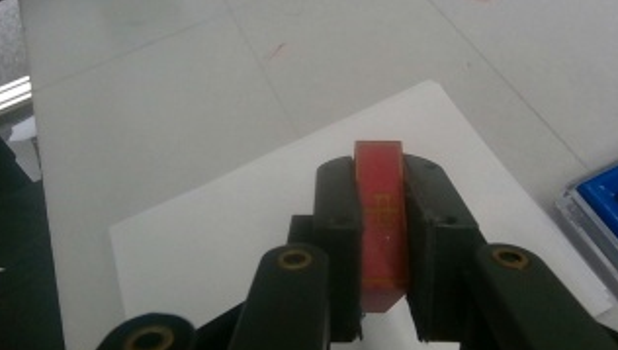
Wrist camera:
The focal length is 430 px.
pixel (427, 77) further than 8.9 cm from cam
Yes.

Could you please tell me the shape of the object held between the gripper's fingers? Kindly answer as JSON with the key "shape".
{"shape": "rectangular block"}

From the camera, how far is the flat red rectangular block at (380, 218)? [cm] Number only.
9.1

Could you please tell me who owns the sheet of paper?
I'm sorry, but I can't tell from the photo who owns the paper.

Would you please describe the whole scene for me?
A black robotic gripper is holding a small red object above a sheet of white paper on a light grey surface marked with thin lines. At the right edge, part of a blue item with a clear or greyish border is visible. Some dark and pale things can be seen along the left edge.

